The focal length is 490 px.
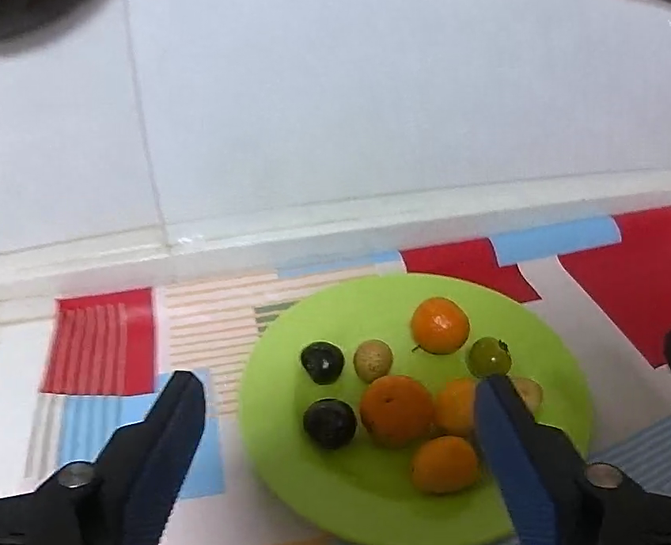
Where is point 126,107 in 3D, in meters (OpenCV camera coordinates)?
(-0.146, -0.114, 0.303)

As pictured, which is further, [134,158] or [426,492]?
[134,158]

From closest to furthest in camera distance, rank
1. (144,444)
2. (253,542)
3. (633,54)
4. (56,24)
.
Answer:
(144,444) < (253,542) < (56,24) < (633,54)

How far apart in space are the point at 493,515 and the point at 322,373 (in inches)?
5.31

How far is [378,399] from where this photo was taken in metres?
0.261

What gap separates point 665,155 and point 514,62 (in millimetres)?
252

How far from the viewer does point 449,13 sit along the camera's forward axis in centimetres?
31.6

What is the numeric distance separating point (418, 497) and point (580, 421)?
0.359 feet

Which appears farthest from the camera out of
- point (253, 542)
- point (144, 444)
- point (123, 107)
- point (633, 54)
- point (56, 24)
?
point (633, 54)

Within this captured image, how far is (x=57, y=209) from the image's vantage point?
0.332 metres

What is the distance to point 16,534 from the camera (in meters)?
0.062

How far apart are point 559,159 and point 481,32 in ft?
0.510

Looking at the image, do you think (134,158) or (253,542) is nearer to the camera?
(253,542)

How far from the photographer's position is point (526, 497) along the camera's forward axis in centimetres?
8.0

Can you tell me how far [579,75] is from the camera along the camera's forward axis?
36.9cm

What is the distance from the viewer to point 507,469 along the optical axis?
3.59 inches

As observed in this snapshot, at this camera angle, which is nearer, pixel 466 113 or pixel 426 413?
pixel 426 413

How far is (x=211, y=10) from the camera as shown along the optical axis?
0.917 ft

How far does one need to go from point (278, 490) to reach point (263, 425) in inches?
1.81

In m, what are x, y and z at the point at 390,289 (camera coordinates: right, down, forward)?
(0.041, 0.013, 0.365)

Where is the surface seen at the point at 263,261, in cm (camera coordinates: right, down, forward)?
(-5.7, -0.9, 38.7)

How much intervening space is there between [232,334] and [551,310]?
0.252 m

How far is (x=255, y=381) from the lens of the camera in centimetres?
29.4
